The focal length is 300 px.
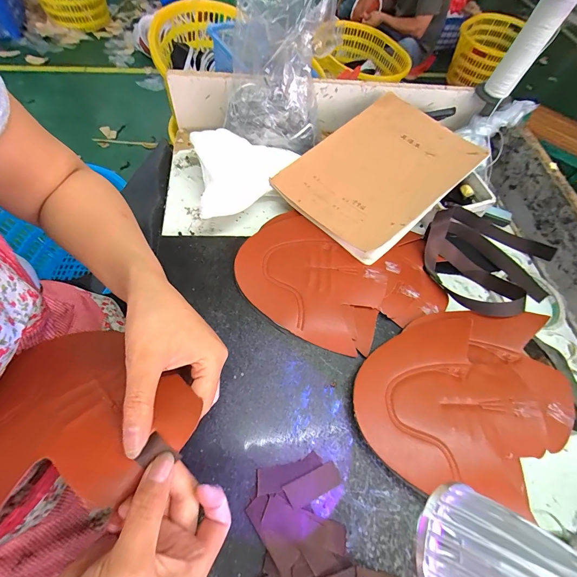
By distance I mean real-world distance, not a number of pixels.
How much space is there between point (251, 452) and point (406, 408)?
0.503ft

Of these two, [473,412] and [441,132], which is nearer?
[473,412]

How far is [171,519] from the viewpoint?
211mm

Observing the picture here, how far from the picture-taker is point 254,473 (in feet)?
0.885

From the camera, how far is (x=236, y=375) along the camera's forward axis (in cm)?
31.1

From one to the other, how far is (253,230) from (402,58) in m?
2.100

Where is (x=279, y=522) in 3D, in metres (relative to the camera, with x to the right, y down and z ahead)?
(-0.007, 0.193, 0.251)

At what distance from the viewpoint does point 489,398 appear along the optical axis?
0.993 feet

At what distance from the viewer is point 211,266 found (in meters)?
0.373

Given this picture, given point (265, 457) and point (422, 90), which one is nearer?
point (265, 457)

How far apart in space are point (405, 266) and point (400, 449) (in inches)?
8.49

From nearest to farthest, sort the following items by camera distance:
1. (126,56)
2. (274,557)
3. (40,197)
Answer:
1. (274,557)
2. (40,197)
3. (126,56)

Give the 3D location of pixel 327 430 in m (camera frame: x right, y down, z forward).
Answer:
(0.038, 0.137, 0.295)

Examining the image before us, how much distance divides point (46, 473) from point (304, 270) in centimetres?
31.8

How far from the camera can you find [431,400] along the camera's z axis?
0.298 meters

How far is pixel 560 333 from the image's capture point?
0.394m

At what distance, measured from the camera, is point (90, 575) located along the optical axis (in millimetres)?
161

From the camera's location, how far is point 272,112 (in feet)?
1.352

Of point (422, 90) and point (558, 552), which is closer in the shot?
point (558, 552)

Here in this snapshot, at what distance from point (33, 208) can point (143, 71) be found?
214.3 centimetres

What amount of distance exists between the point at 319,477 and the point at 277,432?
2.09 inches

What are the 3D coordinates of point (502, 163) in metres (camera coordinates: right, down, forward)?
(0.361, -0.212, 0.513)

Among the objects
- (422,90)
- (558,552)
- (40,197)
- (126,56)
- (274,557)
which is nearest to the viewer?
(558,552)
